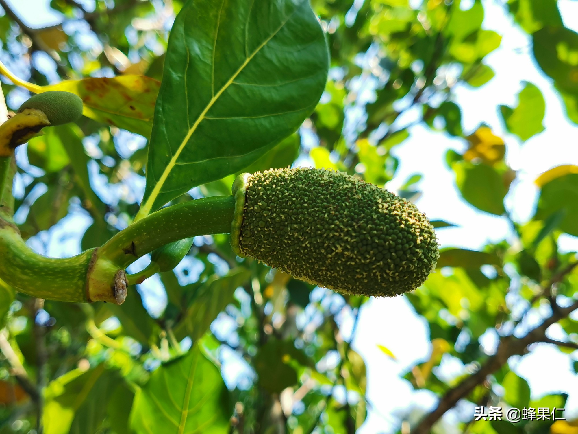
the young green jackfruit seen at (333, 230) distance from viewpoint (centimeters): 21.3
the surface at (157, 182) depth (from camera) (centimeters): 24.9
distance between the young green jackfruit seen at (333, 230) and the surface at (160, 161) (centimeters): 8.1
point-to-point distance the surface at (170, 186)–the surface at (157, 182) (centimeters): 0.5
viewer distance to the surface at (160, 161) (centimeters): 24.8
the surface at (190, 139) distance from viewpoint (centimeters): 25.1
